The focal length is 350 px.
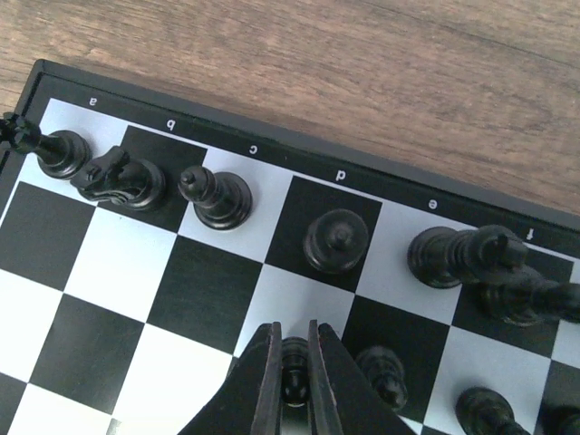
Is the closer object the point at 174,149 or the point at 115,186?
the point at 115,186

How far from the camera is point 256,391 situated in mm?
60

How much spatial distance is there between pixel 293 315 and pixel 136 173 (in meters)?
0.067

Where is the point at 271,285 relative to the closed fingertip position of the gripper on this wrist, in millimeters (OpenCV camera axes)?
(-7, -12, 22)

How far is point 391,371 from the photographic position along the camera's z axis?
0.102 metres

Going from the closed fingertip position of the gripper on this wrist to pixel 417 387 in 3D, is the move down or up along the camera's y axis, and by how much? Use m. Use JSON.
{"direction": "down", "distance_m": 0.019}

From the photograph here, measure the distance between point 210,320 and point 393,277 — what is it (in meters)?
0.062

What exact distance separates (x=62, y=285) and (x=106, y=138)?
0.054 metres

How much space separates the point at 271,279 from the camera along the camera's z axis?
0.117m

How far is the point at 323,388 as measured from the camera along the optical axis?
6.5 centimetres

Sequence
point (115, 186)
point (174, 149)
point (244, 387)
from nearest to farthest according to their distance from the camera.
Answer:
point (244, 387), point (115, 186), point (174, 149)

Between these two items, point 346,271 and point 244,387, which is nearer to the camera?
point 244,387

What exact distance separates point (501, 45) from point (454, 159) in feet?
0.168

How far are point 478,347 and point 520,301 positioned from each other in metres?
0.023

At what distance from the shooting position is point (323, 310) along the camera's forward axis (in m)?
0.115

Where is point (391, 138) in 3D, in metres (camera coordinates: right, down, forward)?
(0.040, -0.031, 0.138)

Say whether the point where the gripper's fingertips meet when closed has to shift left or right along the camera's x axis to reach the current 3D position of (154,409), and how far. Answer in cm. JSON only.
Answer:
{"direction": "left", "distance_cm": 4.5}

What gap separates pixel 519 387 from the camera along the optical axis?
0.355ft

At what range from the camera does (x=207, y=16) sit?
15.0 cm

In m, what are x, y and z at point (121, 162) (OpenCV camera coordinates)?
(-0.048, -0.016, 0.101)

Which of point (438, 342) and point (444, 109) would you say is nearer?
point (438, 342)

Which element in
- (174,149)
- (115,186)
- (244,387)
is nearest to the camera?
(244,387)

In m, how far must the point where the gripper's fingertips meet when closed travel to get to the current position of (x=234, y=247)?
0.039

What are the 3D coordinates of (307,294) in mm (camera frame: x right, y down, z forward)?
(6, 25, 116)

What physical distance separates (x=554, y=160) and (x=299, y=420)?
0.132 m

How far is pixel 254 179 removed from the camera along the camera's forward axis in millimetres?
122

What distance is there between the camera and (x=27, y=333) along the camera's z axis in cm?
12.0
